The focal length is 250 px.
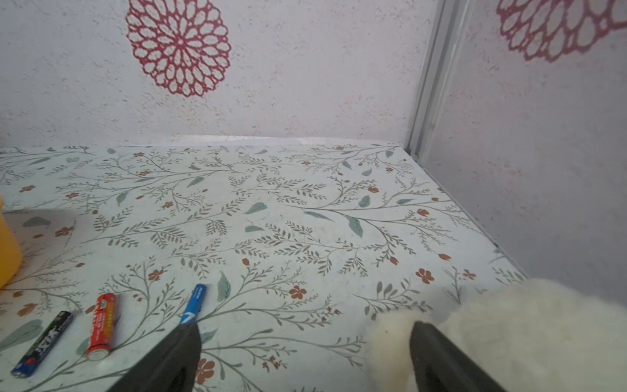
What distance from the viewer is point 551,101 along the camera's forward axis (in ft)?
0.979

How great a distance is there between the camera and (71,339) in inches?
7.33

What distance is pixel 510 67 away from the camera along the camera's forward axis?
1.145ft

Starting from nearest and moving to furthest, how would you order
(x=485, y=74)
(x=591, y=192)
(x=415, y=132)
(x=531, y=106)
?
(x=591, y=192) < (x=531, y=106) < (x=485, y=74) < (x=415, y=132)

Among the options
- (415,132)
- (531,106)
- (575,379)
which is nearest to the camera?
(575,379)

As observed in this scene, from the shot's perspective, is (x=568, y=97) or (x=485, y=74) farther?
(x=485, y=74)

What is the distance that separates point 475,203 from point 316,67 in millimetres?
354

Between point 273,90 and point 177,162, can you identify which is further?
point 273,90

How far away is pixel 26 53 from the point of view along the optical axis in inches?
15.97

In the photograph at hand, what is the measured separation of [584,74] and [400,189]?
0.707 feet

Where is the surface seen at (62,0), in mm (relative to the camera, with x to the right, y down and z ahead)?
(-397, -288, 381)

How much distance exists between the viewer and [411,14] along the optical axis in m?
0.453

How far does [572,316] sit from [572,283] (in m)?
0.238

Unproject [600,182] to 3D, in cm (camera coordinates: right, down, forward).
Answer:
(28.1, -1.2, 25.6)

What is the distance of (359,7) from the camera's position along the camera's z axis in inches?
17.25

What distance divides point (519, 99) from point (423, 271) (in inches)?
10.11

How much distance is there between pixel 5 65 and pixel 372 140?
0.674 meters

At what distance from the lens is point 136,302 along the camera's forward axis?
213 millimetres

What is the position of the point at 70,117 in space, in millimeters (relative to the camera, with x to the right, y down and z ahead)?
(-467, -139, 463)

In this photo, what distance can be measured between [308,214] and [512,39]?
1.139ft

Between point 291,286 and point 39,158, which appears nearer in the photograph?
point 291,286

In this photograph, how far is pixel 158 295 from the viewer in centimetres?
22.1

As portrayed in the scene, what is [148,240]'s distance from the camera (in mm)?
273
